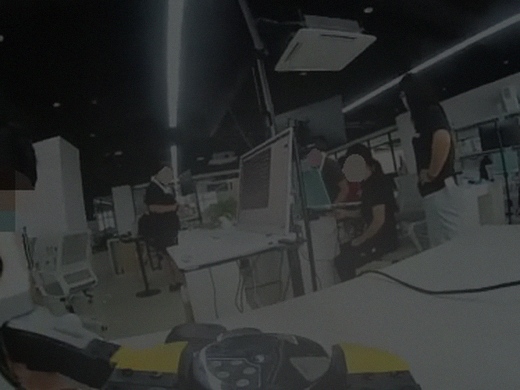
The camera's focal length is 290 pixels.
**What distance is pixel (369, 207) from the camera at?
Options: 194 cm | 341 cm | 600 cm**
194 cm

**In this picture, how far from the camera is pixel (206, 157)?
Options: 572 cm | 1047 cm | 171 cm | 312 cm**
572 cm

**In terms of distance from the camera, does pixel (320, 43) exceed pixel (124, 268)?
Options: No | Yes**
No

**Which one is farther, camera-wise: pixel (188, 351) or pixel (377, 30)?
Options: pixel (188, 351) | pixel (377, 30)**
pixel (377, 30)

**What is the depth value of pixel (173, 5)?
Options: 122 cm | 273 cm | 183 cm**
183 cm

